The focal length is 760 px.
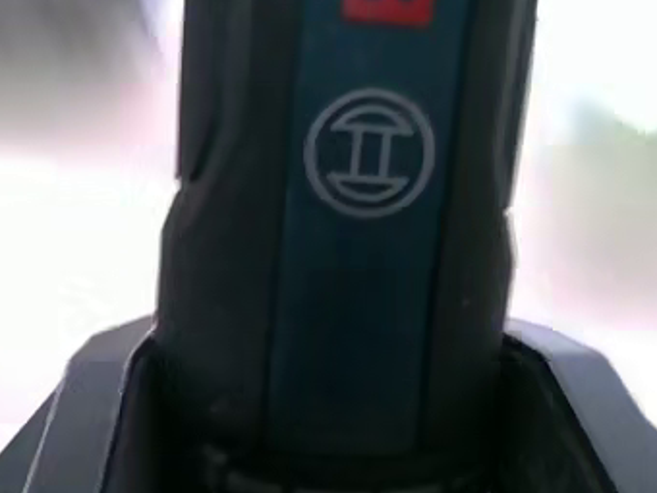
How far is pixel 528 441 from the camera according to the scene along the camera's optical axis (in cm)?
7.6

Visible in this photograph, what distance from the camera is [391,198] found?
2.70 inches

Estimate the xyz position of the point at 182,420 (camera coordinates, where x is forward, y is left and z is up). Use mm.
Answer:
(76, 15, -18)

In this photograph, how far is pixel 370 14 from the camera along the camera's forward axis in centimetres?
6.6

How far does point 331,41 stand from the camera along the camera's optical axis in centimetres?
6.6

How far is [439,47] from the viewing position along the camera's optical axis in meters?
0.067

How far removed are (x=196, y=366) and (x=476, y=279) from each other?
0.028 meters

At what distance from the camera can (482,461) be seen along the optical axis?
0.080 m

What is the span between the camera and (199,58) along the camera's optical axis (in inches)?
2.73

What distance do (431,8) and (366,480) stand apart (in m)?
0.044

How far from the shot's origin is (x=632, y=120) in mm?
262

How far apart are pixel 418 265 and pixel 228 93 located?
0.023 m

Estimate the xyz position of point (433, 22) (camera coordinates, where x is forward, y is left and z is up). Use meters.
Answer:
(0.067, -0.009, 0.019)

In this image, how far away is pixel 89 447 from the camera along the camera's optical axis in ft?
0.207

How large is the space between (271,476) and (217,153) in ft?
0.105

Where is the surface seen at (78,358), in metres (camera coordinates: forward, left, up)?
(0.075, 0.026, -0.011)

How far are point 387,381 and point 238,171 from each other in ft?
0.080

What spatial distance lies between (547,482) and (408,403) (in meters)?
0.015
